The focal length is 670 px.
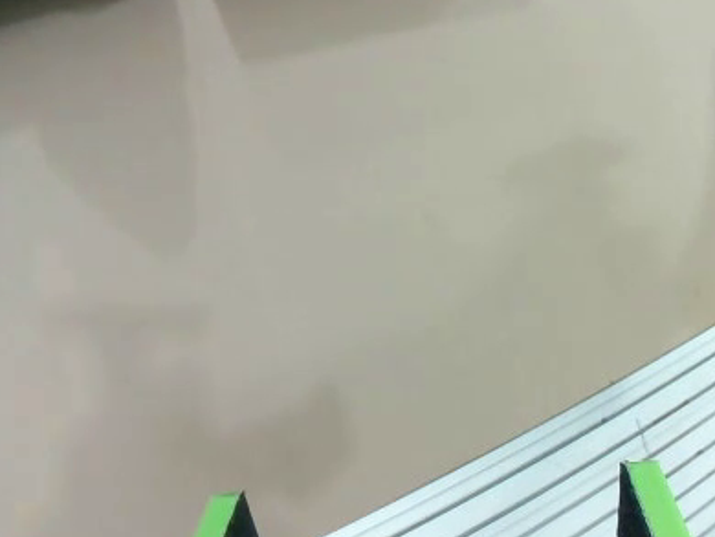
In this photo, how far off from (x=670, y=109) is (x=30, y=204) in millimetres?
459

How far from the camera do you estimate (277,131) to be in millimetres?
392

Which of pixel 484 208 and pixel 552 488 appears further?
pixel 552 488

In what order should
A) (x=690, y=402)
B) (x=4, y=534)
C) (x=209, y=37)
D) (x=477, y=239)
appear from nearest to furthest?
(x=4, y=534), (x=209, y=37), (x=477, y=239), (x=690, y=402)

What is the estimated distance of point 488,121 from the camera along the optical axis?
1.409ft

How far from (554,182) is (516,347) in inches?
4.60

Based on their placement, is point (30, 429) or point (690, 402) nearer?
point (30, 429)

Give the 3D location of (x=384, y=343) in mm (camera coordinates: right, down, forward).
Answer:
(16, 45, 398)

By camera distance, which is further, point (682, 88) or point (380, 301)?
point (682, 88)

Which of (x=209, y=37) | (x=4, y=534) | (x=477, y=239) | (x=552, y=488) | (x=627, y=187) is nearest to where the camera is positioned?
(x=4, y=534)

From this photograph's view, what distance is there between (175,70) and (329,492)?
0.27 metres

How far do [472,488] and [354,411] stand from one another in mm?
218

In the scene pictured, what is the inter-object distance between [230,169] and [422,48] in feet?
0.49

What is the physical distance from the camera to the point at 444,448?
402 millimetres

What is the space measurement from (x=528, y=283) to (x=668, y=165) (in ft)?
0.52

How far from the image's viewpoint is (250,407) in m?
0.37

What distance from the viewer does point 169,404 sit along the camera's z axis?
0.36 meters

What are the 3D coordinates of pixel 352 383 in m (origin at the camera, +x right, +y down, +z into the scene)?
(-0.003, 0.068, 0.391)

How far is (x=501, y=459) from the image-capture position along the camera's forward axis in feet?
1.84

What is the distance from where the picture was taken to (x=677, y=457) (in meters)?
0.61

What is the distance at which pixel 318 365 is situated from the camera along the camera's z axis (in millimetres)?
387

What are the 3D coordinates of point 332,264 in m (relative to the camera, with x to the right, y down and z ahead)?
(-0.015, -0.002, 0.395)

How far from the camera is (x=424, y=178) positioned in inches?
16.31
